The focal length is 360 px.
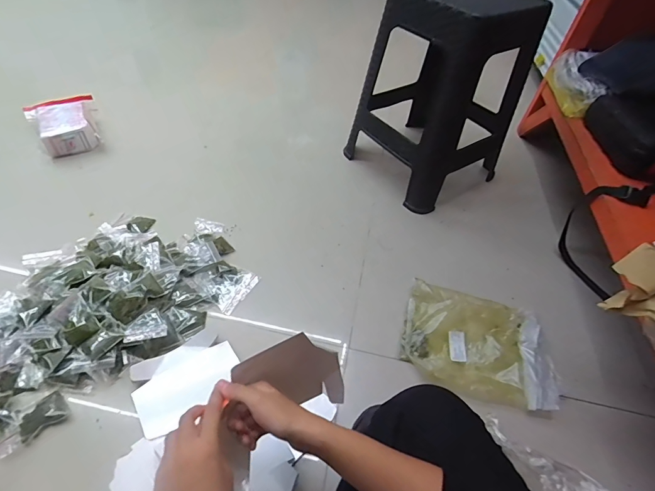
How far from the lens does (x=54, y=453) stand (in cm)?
55.2

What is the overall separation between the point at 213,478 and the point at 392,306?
502 mm

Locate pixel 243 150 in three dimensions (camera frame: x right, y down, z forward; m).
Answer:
(-0.328, -0.372, 1.390)

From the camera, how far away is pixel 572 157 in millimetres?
981

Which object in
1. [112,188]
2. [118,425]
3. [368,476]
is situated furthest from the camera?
[112,188]

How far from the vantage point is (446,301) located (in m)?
0.737

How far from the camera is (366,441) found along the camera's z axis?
1.240 ft

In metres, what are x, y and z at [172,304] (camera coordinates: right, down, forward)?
(-0.312, 0.120, 0.718)

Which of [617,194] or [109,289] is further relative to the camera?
[617,194]

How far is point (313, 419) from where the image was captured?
15.15 inches

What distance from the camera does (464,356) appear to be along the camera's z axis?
69.7 centimetres

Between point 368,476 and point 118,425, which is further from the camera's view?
point 118,425

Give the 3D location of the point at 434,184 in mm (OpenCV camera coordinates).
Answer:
(298, -169, 989)

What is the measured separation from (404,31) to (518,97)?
0.388 m

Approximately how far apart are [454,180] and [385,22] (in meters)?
0.435

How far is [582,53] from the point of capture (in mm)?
1131

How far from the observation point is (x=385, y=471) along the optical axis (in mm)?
363

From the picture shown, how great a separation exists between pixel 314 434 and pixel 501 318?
53.0 cm

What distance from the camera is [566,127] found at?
1064mm

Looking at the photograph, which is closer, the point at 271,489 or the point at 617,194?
the point at 271,489

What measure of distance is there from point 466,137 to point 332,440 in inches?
39.73

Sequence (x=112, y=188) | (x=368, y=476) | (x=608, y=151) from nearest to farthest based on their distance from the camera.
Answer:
(x=368, y=476) → (x=608, y=151) → (x=112, y=188)

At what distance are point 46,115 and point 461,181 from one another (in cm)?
121.4
